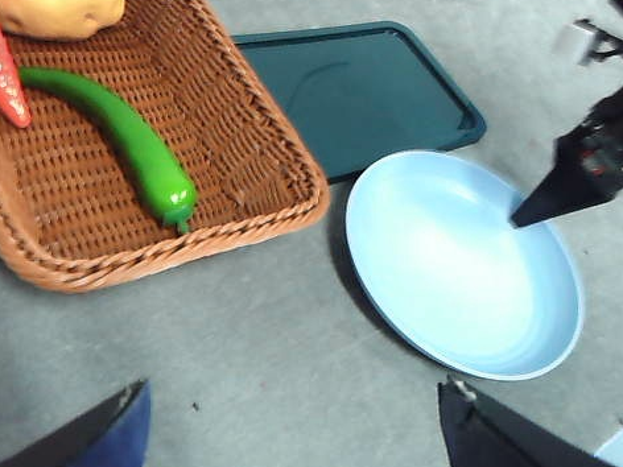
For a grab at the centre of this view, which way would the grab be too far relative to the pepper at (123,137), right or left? Right.
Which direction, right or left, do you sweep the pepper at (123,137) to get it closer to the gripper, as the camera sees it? Right.
